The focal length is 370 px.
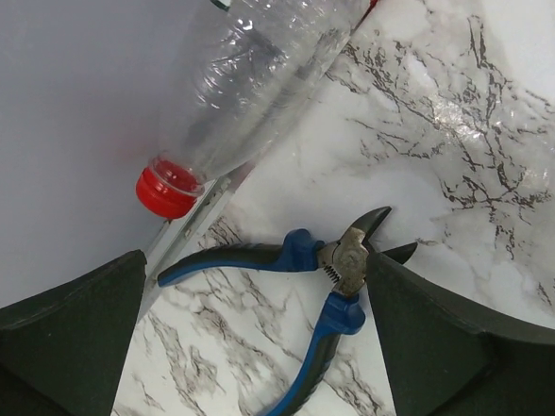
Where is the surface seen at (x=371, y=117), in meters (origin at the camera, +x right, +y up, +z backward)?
(0.044, 0.042, -0.173)

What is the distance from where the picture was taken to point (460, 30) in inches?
6.02

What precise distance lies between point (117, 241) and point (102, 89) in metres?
0.12

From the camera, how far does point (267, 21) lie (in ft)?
0.48

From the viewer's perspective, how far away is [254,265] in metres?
0.19

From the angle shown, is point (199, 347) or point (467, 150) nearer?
point (467, 150)

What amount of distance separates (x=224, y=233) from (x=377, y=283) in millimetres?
109

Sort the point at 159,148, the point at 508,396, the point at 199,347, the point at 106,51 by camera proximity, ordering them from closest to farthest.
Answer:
1. the point at 508,396
2. the point at 106,51
3. the point at 159,148
4. the point at 199,347

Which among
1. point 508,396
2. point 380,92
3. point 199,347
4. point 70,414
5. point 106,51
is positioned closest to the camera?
point 508,396

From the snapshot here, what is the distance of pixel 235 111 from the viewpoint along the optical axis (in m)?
0.18

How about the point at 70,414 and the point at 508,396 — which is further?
the point at 70,414

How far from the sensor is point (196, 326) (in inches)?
9.33

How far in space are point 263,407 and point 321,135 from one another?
0.532ft

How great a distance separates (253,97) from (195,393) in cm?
19.5

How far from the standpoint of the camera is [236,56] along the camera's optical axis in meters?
0.16

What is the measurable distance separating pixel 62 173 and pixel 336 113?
0.14m

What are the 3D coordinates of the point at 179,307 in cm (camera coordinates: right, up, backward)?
(-6.5, -6.6, -24.2)

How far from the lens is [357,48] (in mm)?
173

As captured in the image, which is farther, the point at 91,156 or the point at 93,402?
the point at 91,156

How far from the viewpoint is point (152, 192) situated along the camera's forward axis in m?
0.19

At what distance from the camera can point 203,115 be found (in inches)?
6.93

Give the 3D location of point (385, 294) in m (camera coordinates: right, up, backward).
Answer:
(0.037, -0.029, -0.125)

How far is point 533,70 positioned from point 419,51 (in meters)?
0.04
